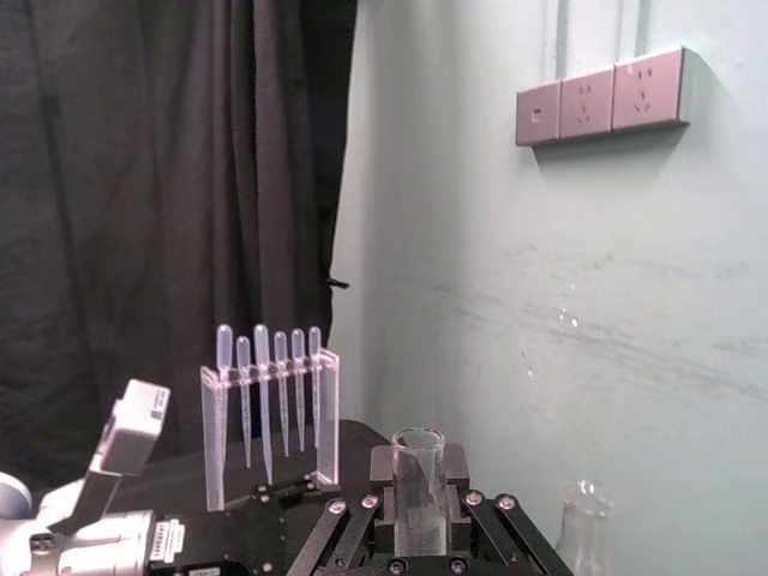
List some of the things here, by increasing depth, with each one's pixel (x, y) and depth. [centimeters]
plastic dropper pipette: [225, 333]; 51.0 cm
plastic dropper pipette: [243, 343]; 53.6 cm
plastic dropper pipette: [281, 346]; 56.9 cm
plastic dropper pipette: [298, 337]; 58.1 cm
plastic dropper pipette: [315, 336]; 60.0 cm
pink wall socket: [648, 89]; 60.9 cm
pink wall socket: [586, 102]; 68.4 cm
pink wall socket: [538, 108]; 75.8 cm
black curtain: [171, 171]; 104.8 cm

